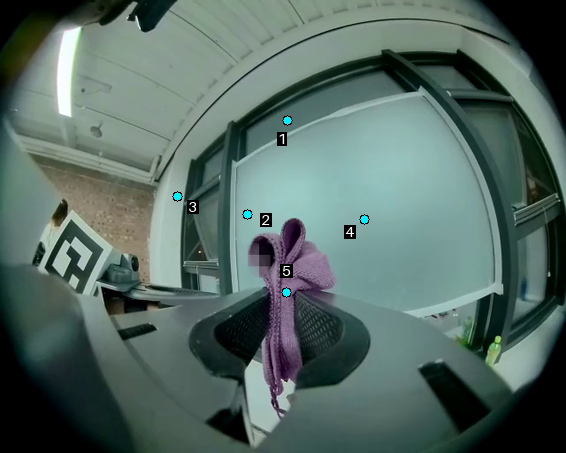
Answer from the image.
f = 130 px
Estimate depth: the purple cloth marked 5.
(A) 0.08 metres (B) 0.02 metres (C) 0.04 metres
(A)
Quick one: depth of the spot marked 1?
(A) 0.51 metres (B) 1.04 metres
(B)
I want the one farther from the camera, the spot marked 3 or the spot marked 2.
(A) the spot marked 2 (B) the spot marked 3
(B)
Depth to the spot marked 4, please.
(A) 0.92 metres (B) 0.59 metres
(B)
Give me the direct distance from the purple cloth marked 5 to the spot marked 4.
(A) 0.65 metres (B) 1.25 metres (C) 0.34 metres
(A)
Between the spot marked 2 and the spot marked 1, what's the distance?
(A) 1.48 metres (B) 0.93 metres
(B)
